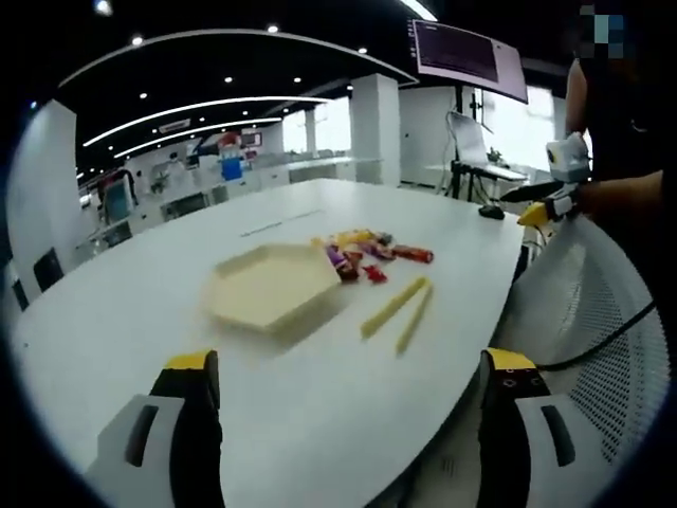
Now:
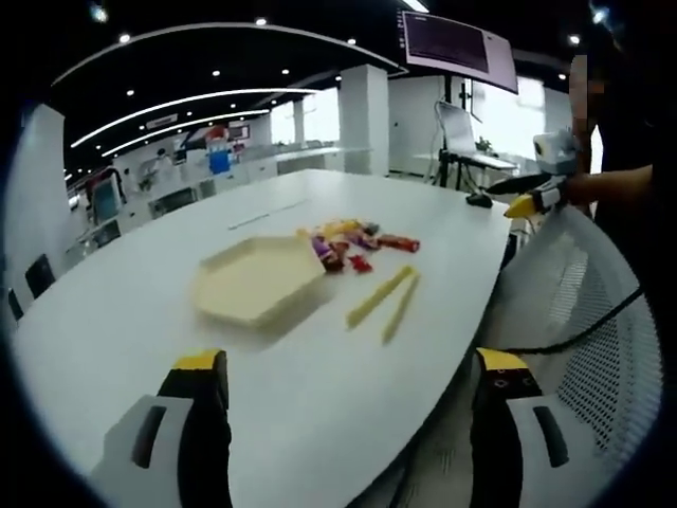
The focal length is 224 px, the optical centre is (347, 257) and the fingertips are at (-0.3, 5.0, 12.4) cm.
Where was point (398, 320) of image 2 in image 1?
[412, 331]
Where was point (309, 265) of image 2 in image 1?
[324, 273]
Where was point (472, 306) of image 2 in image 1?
[484, 319]
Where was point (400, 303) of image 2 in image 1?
[414, 314]
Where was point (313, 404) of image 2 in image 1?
[326, 412]
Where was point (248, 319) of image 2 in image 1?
[263, 325]
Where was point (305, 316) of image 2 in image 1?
[320, 325]
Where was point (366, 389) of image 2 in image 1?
[379, 400]
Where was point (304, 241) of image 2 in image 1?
[318, 250]
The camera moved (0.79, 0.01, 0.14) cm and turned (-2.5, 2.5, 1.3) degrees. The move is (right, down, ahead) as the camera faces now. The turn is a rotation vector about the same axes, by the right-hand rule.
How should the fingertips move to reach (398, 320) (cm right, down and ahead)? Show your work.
Match in image 1: (412, 331)
Lens distortion: small
With the camera's turn undone = (412, 331) rotated by (2.5, -2.5, -1.3) degrees = (402, 318)
Disparity in x = 402 - 398 = 4 px, too small to triangulate
Depth: about 25.1 cm
Right of the camera: about 5.9 cm
Down from the camera: about 7.4 cm
From the fingertips = (right, down, depth) - fingertips = (5.9, 7.4, 25.1) - (-0.3, 5.0, 12.4) = (6.2, 2.4, 12.7) cm
Would closing now pinch that exact spot? no
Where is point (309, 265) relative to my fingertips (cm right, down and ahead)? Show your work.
Match in image 1: (324, 273)
Lens distortion: small
With the camera's turn undone = (324, 273) rotated by (2.5, -2.5, -1.3) degrees = (314, 264)
Disparity in x = 314 - 309 = 5 px, too small to triangulate
Depth: about 33.9 cm
Right of the camera = (x - centre x) * depth / focal length = (309 - 347) * 33.9 / 224 = -5.8 cm
Down from the camera = (y - centre y) * depth / focal length = (265 - 257) * 33.9 / 224 = 1.2 cm
From the fingertips = (right, down, depth) - fingertips = (-5.8, 1.2, 33.9) - (-0.3, 5.0, 12.4) = (-5.5, -3.8, 21.5) cm
Would closing now pinch that exact spot? no
